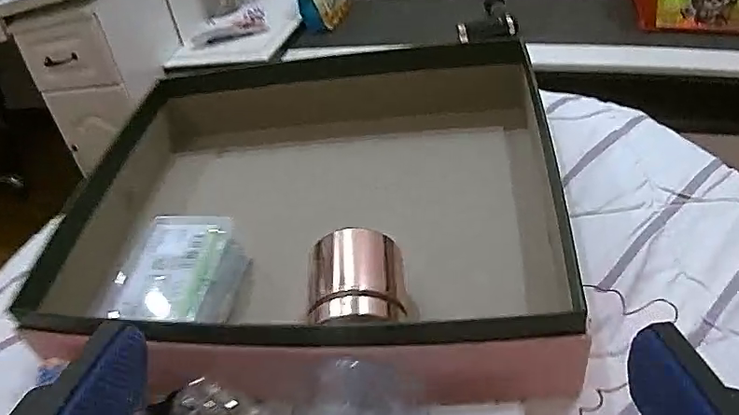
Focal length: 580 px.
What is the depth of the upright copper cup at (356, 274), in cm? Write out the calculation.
Physical span: about 4.3 cm
Opposite edges: (309, 277), (403, 272)
Span in pixels = sqrt((403 - 309)^2 + (277 - 272)^2) = 94 px
Distance = focal length * physical span / span in pixels = 580 * 4.3 / 94 = 26.5 cm
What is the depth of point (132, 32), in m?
1.202
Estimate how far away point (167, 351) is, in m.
0.234
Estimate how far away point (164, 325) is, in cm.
22.9
